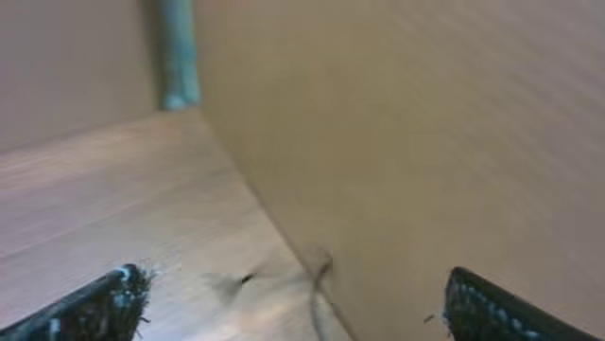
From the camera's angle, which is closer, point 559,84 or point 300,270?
point 559,84

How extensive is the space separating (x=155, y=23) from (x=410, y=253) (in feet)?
1.503

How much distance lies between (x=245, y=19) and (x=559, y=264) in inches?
13.16

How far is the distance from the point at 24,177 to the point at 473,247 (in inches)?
22.64

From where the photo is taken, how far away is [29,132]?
1.479 feet

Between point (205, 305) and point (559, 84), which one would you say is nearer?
point (559, 84)

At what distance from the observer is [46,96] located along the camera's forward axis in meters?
0.428

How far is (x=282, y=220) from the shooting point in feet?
1.516

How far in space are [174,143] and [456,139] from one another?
1.546 feet

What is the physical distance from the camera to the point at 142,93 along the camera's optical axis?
515 mm

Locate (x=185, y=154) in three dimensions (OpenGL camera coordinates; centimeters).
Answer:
(-19.5, 2.4, -52.4)

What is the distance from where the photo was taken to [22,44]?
370 mm

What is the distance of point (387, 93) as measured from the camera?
0.212 meters

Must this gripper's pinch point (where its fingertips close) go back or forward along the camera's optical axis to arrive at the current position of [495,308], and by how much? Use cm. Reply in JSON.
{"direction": "back", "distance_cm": 2.3}

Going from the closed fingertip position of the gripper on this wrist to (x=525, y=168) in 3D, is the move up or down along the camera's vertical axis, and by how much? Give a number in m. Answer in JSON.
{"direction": "up", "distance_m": 0.035}

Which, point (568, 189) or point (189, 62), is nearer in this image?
point (568, 189)

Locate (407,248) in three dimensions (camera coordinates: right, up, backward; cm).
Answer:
(9.2, -6.7, -25.9)

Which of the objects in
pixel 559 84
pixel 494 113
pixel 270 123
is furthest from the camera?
pixel 270 123

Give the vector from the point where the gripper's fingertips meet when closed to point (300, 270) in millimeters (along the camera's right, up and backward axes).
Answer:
(1, -111, -348)

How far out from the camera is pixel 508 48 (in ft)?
0.468

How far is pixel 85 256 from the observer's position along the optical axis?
1.305 feet

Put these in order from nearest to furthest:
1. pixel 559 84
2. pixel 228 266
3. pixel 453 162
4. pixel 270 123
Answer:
pixel 559 84 < pixel 453 162 < pixel 270 123 < pixel 228 266

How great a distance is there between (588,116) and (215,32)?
398 millimetres

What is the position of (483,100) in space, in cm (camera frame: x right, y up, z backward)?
(9.7, 3.6, -16.1)

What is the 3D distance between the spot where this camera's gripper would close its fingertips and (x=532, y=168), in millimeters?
137

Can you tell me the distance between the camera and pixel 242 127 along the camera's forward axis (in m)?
0.455

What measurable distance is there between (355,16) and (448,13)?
0.219 ft
